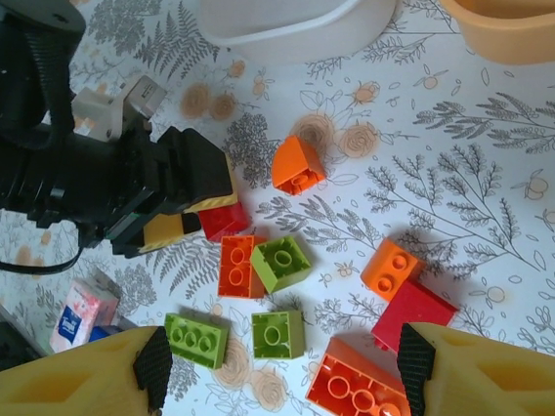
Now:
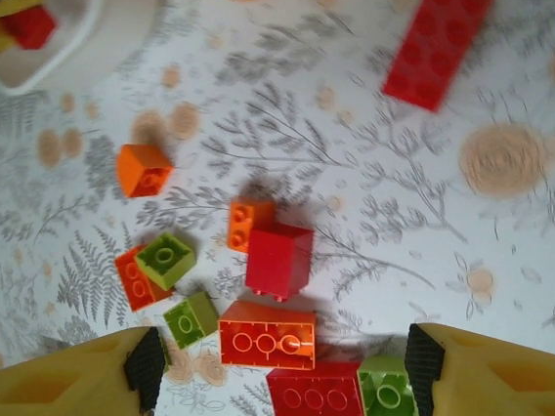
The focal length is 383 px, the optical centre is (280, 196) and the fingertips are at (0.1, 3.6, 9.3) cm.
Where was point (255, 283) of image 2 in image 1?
[383, 335]
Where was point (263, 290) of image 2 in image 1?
[388, 346]
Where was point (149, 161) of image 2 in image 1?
[311, 163]
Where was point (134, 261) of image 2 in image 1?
[244, 248]
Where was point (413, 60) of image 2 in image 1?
out of view
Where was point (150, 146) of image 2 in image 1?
[312, 148]
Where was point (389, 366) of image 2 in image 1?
out of view
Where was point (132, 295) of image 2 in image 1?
[226, 279]
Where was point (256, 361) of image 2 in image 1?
[344, 414]
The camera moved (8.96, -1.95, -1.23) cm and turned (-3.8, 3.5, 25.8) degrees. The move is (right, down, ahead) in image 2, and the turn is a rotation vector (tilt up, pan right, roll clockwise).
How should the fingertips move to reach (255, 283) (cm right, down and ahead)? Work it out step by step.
Same point in image 1: (383, 335)
Lens distortion: small
Corrected for the turn = (383, 335) rotated by (3.8, -3.5, -25.8) degrees = (400, 254)
Disparity in x = 400 - 255 = 145 px
Pixels from centre = 400 - 280 = 120 px
Depth = (focal length * move right - pixels from centre * move ahead) / disparity = (383 * 8.96 - 120 * (-1.23)) / 145 = (3431.68 - (-147.6)) / 145 = 3579.28 / 145 = 24.7 cm
Right of the camera = (x - centre x) * depth / focal length = (255 - 280) * 24.7 / 383 = -1.6 cm
Down from the camera = (y - centre y) * depth / focal length = (283 - 196) * 24.7 / 383 = 5.6 cm
From the fingertips = (right, down, depth) - fingertips = (-1.6, 5.6, 24.7) - (0.1, 3.6, 9.3) = (-1.7, 2.0, 15.4) cm
Is that point where the fingertips would close? no
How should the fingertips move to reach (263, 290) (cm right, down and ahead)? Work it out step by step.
Same point in image 1: (388, 346)
Lens distortion: small
Corrected for the turn = (388, 346) rotated by (3.8, -3.5, -25.8) degrees = (409, 262)
Disparity in x = 409 - 263 = 146 px
Pixels from centre = 409 - 280 = 129 px
Depth = (focal length * move right - pixels from centre * move ahead) / disparity = (383 * 8.96 - 129 * (-1.23)) / 146 = (3431.68 - (-158.67)) / 146 = 3590.35 / 146 = 24.6 cm
Right of the camera = (x - centre x) * depth / focal length = (263 - 280) * 24.6 / 383 = -1.1 cm
Down from the camera = (y - centre y) * depth / focal length = (290 - 196) * 24.6 / 383 = 6.0 cm
From the fingertips = (right, down, depth) - fingertips = (-1.1, 6.0, 24.6) - (0.1, 3.6, 9.3) = (-1.2, 2.4, 15.3) cm
Is that point where the fingertips would close? no
